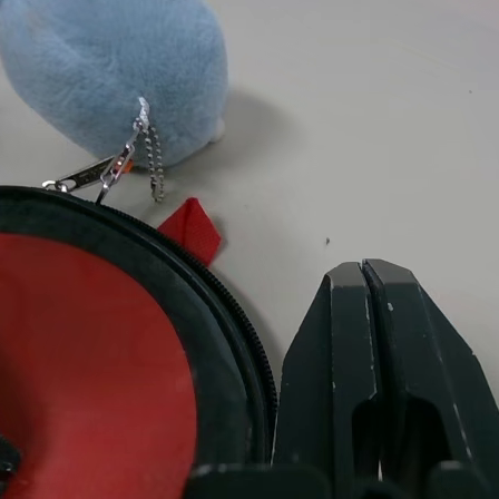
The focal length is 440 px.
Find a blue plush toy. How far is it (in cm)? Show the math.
Position in the image: (117, 60)
Opposite edges: (2, 65), (227, 65)
Size in pixels = 227 - 2 = 225 px
True size ~ 8.0 cm
Distance = focal length * true size / size in pixels = 440 * 8.0 / 225 = 15.6 cm
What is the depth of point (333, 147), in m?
0.238
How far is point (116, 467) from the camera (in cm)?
11.5
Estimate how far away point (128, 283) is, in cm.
14.5
